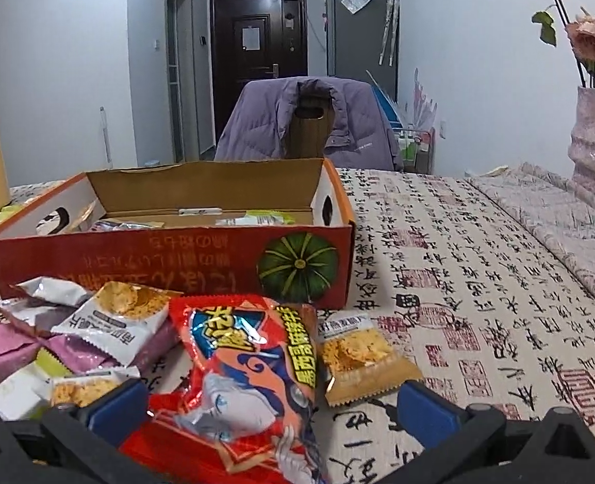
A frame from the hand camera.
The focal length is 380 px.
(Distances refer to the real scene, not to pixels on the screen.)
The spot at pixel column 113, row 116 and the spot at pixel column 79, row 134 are 34.7 cm apart.
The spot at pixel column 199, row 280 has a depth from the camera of 27.9 cm.
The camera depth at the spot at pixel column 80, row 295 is 23.3 cm.
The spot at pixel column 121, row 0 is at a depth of 221.0 cm.
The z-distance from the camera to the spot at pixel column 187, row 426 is 14.3 cm.
